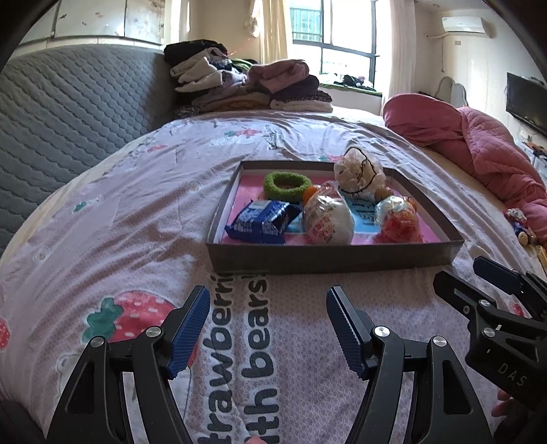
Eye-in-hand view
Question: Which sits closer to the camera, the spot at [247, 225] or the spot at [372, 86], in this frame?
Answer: The spot at [247, 225], by the look of it.

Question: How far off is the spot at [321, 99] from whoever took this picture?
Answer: Maybe 109.0 centimeters.

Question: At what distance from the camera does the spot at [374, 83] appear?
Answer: Around 251.6 centimeters.

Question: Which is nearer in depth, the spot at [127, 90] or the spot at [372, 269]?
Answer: Going with the spot at [372, 269].

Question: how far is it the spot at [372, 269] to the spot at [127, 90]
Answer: They're about 113.3 centimeters apart.

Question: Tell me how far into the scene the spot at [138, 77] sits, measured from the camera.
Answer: Estimated at 69.8 centimeters.

